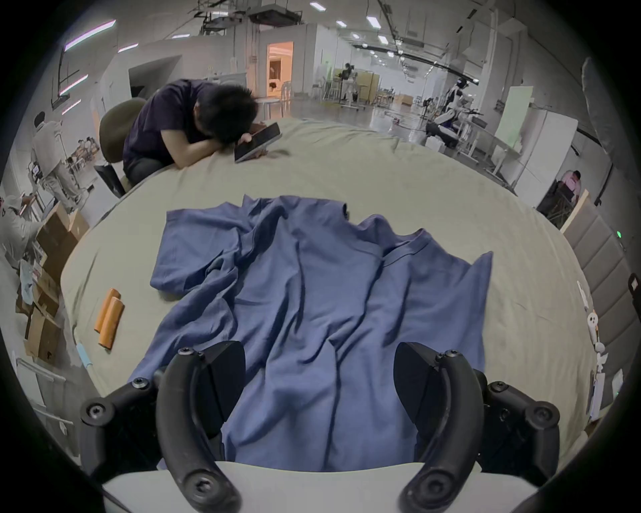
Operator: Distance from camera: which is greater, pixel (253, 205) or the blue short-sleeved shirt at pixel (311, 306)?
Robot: pixel (253, 205)
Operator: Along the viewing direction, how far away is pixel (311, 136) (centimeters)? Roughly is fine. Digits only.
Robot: 59
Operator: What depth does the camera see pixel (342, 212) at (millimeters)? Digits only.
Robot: 287
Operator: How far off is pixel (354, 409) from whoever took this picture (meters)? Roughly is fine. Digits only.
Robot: 0.14
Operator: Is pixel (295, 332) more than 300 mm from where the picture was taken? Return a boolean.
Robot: False
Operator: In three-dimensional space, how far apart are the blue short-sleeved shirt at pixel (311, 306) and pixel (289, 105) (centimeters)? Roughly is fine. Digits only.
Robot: 558
